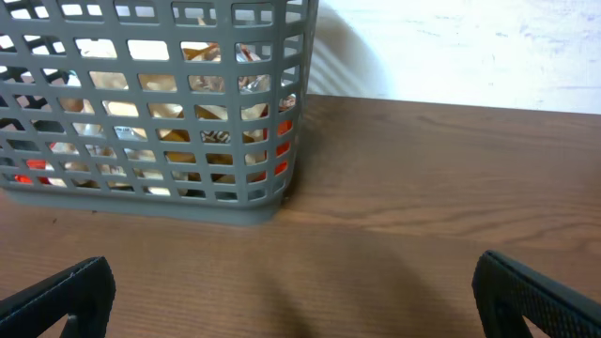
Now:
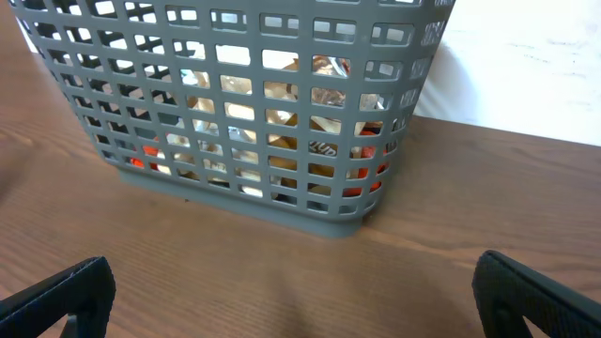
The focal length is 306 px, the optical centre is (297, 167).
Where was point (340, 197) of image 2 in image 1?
[245, 183]
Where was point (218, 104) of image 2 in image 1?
[95, 104]
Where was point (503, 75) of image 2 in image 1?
[403, 50]
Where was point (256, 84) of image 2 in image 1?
[130, 77]
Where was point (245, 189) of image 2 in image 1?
[152, 189]
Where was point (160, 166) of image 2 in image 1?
[51, 179]
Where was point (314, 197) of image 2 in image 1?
[221, 187]
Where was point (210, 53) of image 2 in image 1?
[71, 49]
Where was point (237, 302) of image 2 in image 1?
[152, 307]
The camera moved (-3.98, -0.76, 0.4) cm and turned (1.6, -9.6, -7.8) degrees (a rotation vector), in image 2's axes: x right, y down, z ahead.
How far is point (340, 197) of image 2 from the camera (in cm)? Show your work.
Same point in image 1: (245, 183)
Lens distortion: small
Corrected for the turn = (245, 183) rotated by (-1.6, 9.6, 7.8) degrees = (294, 188)
Disparity in x = 294 - 340 = -46 px
Pixels from centre = 294 - 297 = -3 px
Depth = (focal length * move right - pixels from centre * move ahead) / disparity = (306 * (-3.98) - (-3) * 0.4) / (-46) = (-1217.88 - (-1.2)) / (-46) = -1216.68 / (-46) = 26.4 cm
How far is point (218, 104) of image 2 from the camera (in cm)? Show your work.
Same point in image 1: (95, 104)
Lens distortion: small
Corrected for the turn = (95, 104) rotated by (-1.6, 9.6, 7.8) degrees = (171, 97)
Disparity in x = 171 - 218 = -47 px
Pixels from centre = 171 - 297 = -126 px
Depth = (focal length * move right - pixels from centre * move ahead) / disparity = (306 * (-3.98) - (-126) * 0.4) / (-47) = (-1217.88 - (-50.4)) / (-47) = -1167.48 / (-47) = 24.8 cm
